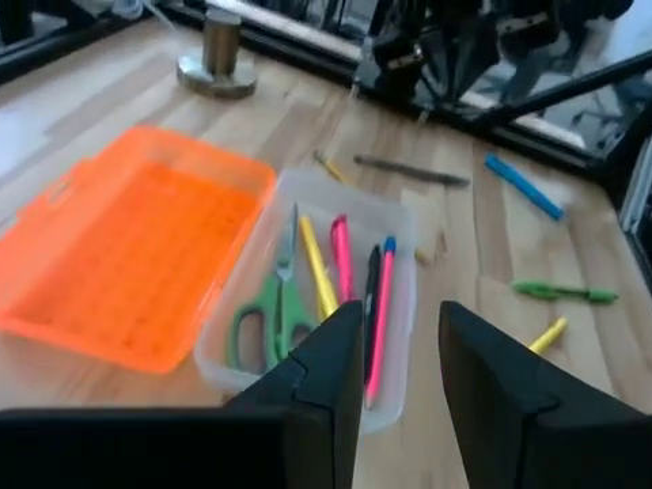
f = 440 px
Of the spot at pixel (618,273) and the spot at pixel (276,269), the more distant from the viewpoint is the spot at pixel (618,273).
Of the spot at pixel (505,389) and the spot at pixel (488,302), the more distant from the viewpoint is the spot at pixel (488,302).
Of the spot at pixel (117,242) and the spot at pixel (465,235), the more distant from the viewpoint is the spot at pixel (465,235).
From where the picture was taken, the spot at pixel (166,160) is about 42.3 cm away.
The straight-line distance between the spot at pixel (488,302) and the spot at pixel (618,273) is 21.7 cm.
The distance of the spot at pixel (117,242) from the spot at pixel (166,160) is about 10.9 cm.
